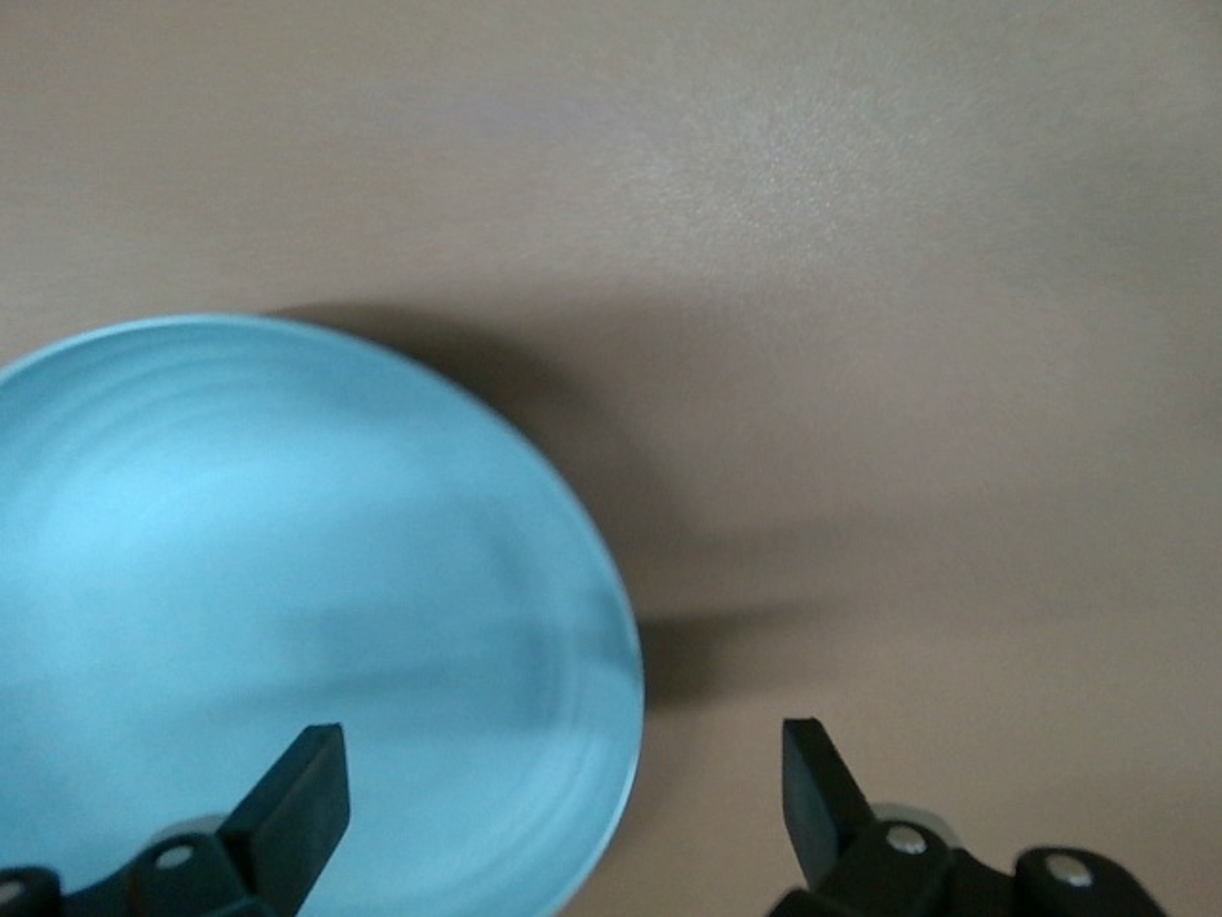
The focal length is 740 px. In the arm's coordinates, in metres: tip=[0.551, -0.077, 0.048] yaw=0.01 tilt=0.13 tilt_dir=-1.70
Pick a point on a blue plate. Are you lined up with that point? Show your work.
Blue plate: pixel (287, 614)
Going straight down, the gripper lands at: (577, 643)
Error right in the picture ≈ -0.082 m
Error up in the picture ≈ 0.007 m
Picture right, in the arm's axes = (cos(yaw), sin(yaw)) = (cos(0.01), sin(0.01)) = (1.000, 0.010)
Picture up, in the arm's axes = (-sin(yaw), cos(yaw)) = (-0.010, 1.000)
Move = error right * picture right + error up * picture up = -0.082 * (1.000, 0.010) + 0.007 * (-0.010, 1.000) = (-0.082, 0.006) m
Goal = tip + move = (0.551, -0.077) + (-0.082, 0.006) = (0.469, -0.071) m
Length of the move = sqrt((-0.082)^2 + 0.006^2) = 0.082 m
Lined up (within 0.02 m)? 0.082 >= 0.02, so no
